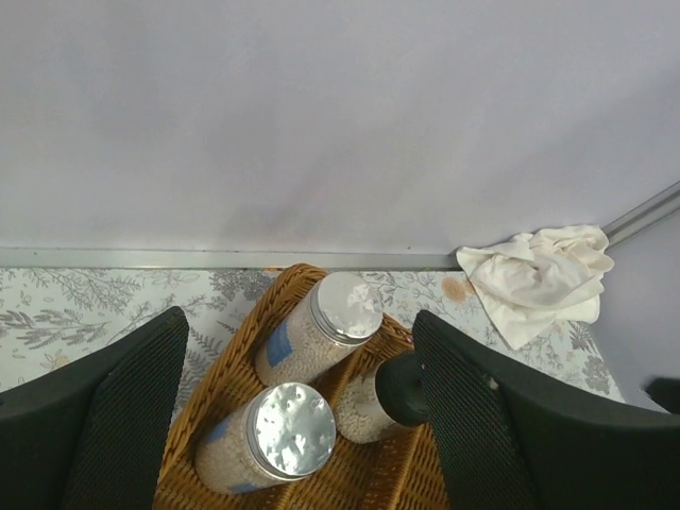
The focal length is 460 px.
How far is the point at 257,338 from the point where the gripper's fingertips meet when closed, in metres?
0.32

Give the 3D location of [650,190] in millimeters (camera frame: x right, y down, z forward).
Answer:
(459, -95, 705)

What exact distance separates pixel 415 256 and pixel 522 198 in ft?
0.53

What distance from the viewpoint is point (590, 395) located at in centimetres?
8.4

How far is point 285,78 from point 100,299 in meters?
0.27

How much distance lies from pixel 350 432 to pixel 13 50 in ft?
1.34

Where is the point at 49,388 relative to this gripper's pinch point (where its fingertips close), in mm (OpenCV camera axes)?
(-40, 4, -70)

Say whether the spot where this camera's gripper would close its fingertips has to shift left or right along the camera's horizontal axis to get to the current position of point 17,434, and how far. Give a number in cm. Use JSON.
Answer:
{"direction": "left", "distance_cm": 3.0}

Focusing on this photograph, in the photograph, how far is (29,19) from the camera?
248mm

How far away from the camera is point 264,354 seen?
1.395 feet

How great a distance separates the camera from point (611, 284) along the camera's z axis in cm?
80.0

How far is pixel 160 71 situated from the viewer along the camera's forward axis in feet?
0.99

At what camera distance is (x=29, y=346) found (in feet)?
1.22

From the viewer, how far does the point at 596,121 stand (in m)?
0.50

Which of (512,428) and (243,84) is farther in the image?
(243,84)

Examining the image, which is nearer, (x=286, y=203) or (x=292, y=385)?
(x=292, y=385)

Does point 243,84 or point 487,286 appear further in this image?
point 487,286

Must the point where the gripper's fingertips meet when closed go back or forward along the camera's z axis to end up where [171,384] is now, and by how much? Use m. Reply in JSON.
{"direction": "back", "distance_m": 0.021}

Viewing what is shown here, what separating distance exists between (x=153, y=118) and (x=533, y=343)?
0.59 metres

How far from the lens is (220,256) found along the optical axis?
1.702 feet

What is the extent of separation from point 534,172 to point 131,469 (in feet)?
1.85

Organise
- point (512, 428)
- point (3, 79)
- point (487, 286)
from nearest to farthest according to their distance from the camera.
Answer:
point (512, 428), point (3, 79), point (487, 286)

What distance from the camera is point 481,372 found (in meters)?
0.10

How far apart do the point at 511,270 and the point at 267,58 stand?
0.52 metres

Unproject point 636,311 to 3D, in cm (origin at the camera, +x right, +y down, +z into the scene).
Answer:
(48.0, 9.2, 76.9)

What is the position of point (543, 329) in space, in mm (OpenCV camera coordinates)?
(303, 112, 702)

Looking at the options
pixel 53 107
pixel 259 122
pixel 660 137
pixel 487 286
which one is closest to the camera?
pixel 53 107
